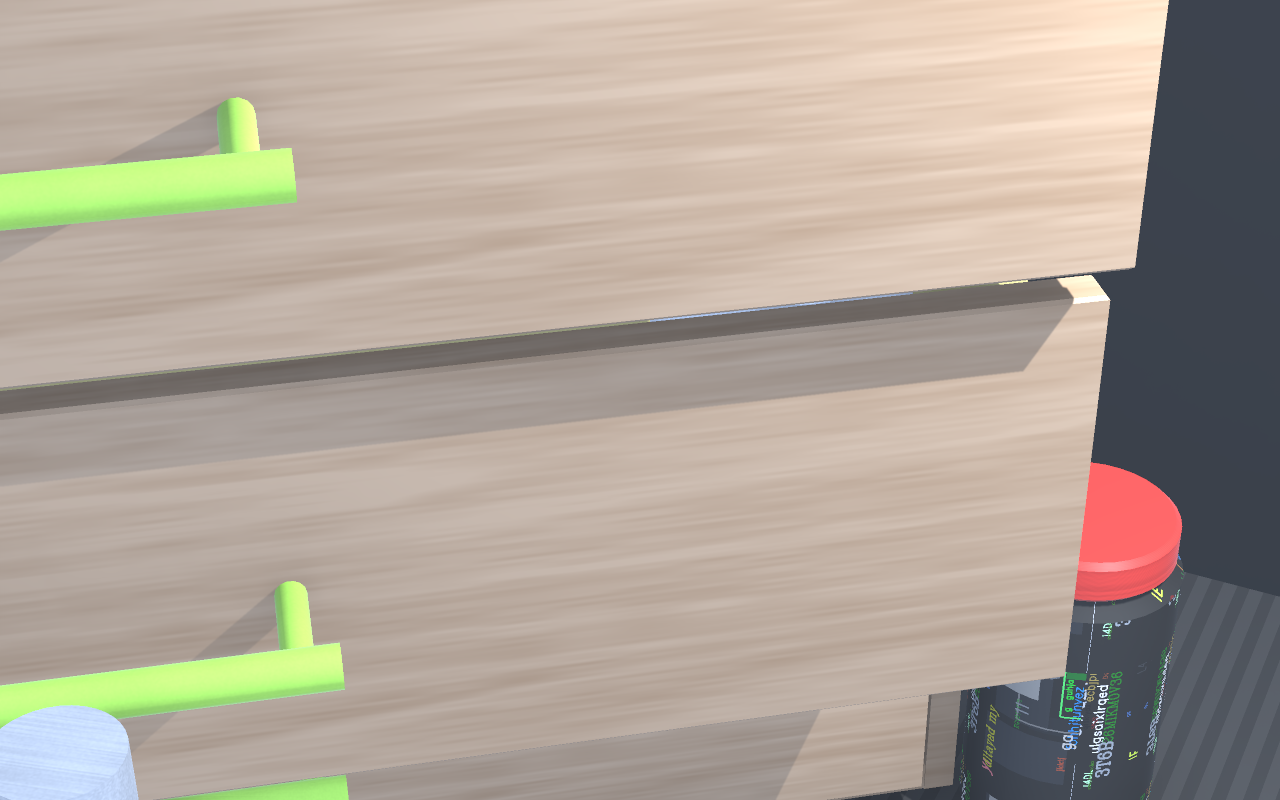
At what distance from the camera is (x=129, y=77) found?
1.508ft

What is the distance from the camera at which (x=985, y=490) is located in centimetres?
57.5

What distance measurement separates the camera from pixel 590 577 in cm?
56.5

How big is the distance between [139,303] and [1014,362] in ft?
0.693

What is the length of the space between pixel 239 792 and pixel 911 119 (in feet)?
1.018

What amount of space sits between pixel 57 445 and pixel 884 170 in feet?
0.648

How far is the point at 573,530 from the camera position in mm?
556

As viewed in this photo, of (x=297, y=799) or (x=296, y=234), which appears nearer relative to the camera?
(x=296, y=234)

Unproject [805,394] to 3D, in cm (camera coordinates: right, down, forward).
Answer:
(4.0, -0.1, 54.8)

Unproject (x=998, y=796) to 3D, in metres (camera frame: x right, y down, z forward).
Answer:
(0.119, 0.132, 0.751)

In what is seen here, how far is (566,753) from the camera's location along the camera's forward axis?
0.734 metres

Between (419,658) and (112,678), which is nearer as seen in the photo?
(112,678)

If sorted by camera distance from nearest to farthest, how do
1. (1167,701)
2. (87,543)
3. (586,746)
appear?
(87,543) → (586,746) → (1167,701)

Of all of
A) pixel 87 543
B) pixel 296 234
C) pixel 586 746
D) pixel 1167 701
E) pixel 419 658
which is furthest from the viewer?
pixel 1167 701

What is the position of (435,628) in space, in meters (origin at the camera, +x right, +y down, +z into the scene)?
(-0.051, 0.057, 0.564)

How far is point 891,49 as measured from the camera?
490mm

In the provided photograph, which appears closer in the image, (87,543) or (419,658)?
(87,543)

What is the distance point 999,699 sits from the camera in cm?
73.2

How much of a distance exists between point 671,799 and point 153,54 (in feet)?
1.229

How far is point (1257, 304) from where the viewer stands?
2.028m

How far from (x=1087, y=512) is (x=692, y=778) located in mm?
157

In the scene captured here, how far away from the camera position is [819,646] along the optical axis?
592 mm

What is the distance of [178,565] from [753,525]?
0.463ft
